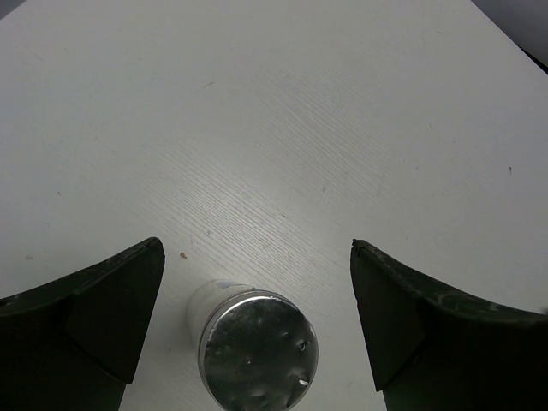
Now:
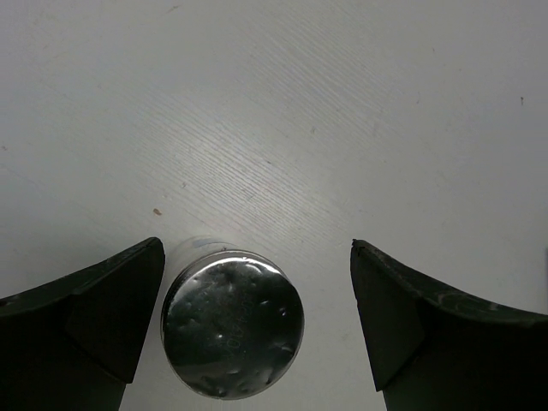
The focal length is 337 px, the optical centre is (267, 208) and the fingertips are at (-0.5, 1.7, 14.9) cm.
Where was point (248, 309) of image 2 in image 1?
[272, 340]
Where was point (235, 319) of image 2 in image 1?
[261, 348]
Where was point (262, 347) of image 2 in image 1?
[282, 374]
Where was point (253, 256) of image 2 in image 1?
[276, 296]
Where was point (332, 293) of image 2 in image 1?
[338, 339]
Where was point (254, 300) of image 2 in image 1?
[278, 333]
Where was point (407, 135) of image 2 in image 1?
[407, 197]
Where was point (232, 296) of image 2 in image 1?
[260, 328]
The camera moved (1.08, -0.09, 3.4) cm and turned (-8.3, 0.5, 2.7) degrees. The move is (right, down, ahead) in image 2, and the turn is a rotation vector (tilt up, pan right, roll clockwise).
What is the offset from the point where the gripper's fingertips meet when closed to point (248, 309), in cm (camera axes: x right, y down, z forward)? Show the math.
In image 1: (272, 340)
Lens distortion: small
With the camera's turn undone = (272, 340) rotated by (8.3, -0.5, -2.7) degrees = (274, 286)
Disparity in x = 274 - 248 = 26 px
Pixels from centre = 274 - 267 = 7 px
Depth = (focal length * move right - pixels from centre * move ahead) / disparity = (337 * 1.08 - 7 * 3.4) / 26 = (363.96 - 23.8) / 26 = 340.16 / 26 = 13.1 cm
Right of the camera = (x - centre x) * depth / focal length = (248 - 267) * 13.1 / 337 = -0.7 cm
Down from the camera = (y - centre y) * depth / focal length = (309 - 208) * 13.1 / 337 = 3.9 cm
From the fingertips = (right, down, depth) - fingertips = (-0.7, 3.9, 13.1) - (-0.5, 1.7, 14.9) = (-0.2, 2.2, -1.8) cm
Between the fingers? maybe
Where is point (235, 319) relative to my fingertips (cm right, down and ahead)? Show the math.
In image 1: (261, 348)
Lens distortion: small
With the camera's turn undone = (261, 348) rotated by (8.3, -0.5, -2.7) degrees = (264, 294)
Disparity in x = 264 - 235 = 29 px
Pixels from centre = 264 - 267 = -3 px
Depth = (focal length * move right - pixels from centre * move ahead) / disparity = (337 * 1.08 - (-3) * 3.4) / 29 = (363.96 - (-10.2)) / 29 = 374.16 / 29 = 12.9 cm
Right of the camera = (x - centre x) * depth / focal length = (235 - 267) * 12.9 / 337 = -1.2 cm
Down from the camera = (y - centre y) * depth / focal length = (319 - 208) * 12.9 / 337 = 4.2 cm
From the fingertips = (right, down, depth) - fingertips = (-1.2, 4.2, 12.9) - (-0.5, 1.7, 14.9) = (-0.7, 2.5, -2.0) cm
Between the fingers? maybe
